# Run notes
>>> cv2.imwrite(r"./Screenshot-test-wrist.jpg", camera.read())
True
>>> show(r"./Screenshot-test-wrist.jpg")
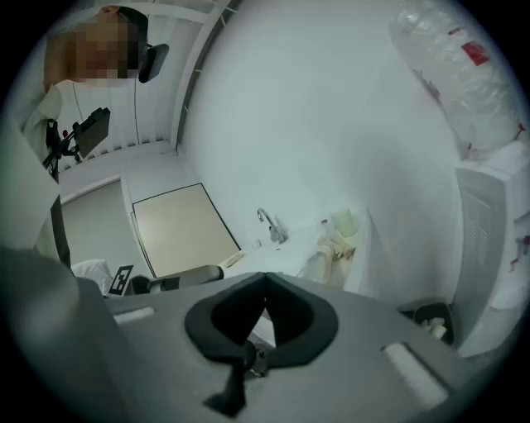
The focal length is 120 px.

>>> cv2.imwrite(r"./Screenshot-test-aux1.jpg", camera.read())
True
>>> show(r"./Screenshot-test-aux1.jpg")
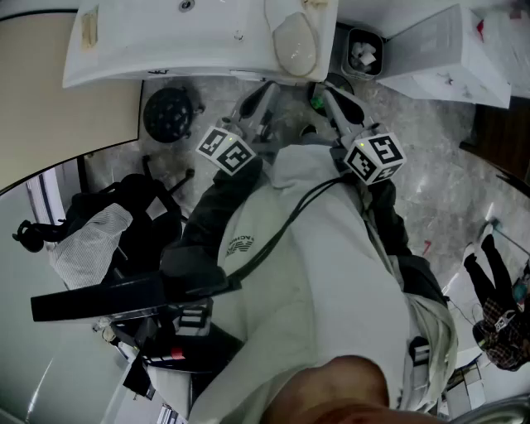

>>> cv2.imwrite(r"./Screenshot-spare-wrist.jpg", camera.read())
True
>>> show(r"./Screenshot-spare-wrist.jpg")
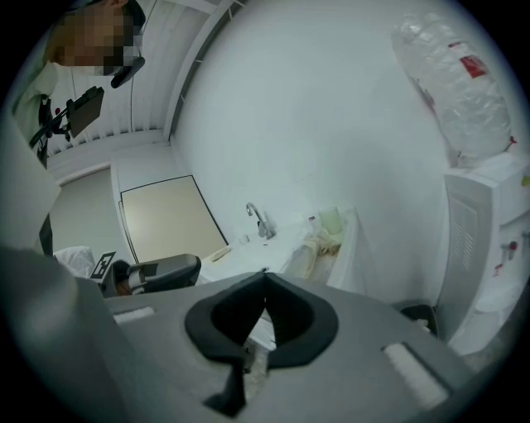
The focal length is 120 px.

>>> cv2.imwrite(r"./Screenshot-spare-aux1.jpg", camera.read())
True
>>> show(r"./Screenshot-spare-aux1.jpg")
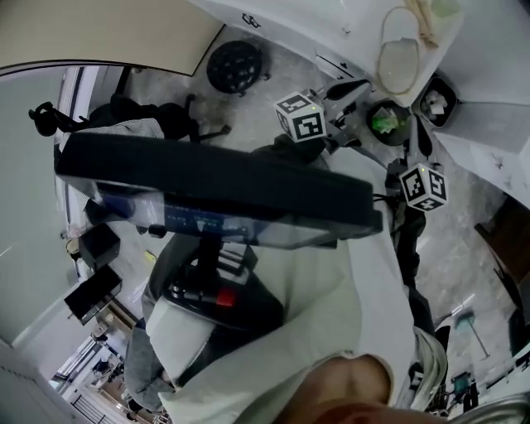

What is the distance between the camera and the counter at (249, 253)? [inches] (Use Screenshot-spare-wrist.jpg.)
30.2 inches.
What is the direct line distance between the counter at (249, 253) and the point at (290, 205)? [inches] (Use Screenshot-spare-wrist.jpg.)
15.4 inches.
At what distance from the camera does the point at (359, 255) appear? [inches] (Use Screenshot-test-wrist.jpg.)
9.9 inches.
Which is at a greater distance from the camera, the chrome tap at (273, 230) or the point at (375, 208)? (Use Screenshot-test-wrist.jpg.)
The chrome tap at (273, 230).
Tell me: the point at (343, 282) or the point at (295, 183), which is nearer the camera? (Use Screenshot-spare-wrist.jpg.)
The point at (343, 282).
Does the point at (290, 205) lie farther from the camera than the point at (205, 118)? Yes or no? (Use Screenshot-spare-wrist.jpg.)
No.
